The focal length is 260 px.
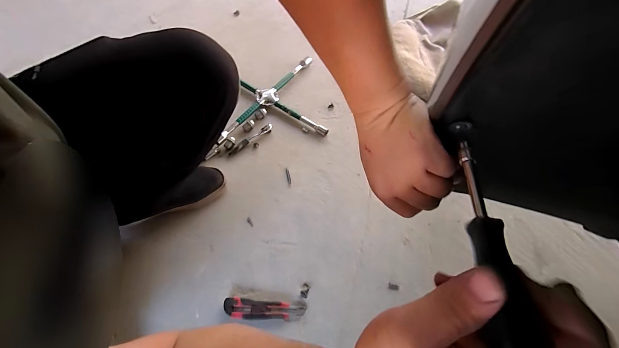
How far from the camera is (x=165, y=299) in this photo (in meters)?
0.547

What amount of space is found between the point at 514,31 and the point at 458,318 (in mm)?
170

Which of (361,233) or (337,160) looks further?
(337,160)

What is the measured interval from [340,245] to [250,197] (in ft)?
0.844

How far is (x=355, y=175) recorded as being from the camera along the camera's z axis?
728 mm

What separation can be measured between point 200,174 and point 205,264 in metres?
0.217

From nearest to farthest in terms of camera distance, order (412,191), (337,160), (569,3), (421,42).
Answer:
(569,3)
(412,191)
(337,160)
(421,42)

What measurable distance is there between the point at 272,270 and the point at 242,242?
0.099 metres

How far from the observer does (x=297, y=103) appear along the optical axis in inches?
33.84

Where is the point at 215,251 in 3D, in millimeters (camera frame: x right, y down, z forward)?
(-219, 180, 615)

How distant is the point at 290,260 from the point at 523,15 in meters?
0.580

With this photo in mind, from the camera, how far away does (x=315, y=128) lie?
2.606 feet

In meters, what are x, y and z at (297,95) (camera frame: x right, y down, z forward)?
(-0.039, -0.260, 0.876)

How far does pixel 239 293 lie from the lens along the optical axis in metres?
0.581

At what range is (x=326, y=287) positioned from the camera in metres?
0.591

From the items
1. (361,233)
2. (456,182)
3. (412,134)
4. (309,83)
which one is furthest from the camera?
(309,83)

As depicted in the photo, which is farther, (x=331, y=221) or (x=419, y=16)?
(x=419, y=16)

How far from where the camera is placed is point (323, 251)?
0.631 metres

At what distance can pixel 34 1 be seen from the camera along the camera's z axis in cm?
104.9

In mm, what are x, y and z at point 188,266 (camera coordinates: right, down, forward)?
(-270, 207, 592)

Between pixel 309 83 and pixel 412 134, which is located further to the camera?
pixel 309 83

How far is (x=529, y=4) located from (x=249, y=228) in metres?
0.614

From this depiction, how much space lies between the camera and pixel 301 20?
0.225 m
